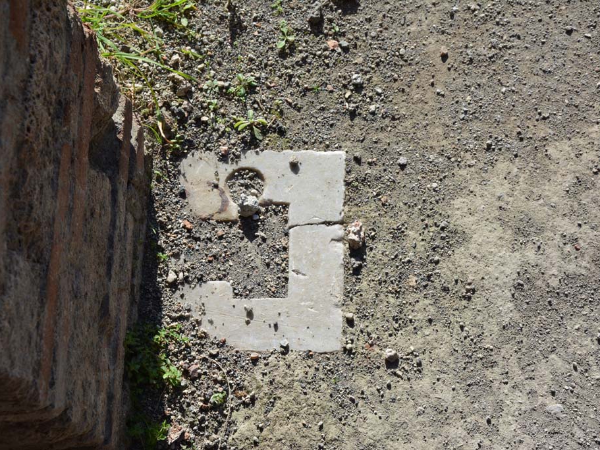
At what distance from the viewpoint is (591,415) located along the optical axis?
129 inches

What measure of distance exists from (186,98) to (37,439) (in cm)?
201

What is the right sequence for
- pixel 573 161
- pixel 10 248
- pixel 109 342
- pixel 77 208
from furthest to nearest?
pixel 573 161
pixel 109 342
pixel 77 208
pixel 10 248

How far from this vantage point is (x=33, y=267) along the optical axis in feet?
6.77

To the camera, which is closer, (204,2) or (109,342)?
(109,342)

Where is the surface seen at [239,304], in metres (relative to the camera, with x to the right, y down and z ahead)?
(-0.32, 0.41, 3.49)

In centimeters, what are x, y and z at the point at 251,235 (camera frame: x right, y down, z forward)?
(-26, 6, 357)

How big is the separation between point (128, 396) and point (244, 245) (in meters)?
0.95

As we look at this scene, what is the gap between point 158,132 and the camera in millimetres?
3636

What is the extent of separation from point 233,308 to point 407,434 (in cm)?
108

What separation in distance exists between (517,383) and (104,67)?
8.05 ft

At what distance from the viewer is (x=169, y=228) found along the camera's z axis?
3.60 m

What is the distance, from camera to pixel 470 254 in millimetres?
3474

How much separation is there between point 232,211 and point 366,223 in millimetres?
723

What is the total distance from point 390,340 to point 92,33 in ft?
6.55

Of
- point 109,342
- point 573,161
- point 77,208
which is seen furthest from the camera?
point 573,161

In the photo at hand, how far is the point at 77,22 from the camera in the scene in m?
2.54

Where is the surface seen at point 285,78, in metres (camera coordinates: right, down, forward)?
(-0.08, -0.82, 3.73)

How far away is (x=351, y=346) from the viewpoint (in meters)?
3.38

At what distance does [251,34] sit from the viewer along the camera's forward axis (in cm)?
379

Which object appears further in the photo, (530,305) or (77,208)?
(530,305)

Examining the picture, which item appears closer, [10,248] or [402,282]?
[10,248]

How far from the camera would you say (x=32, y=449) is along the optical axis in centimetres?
257
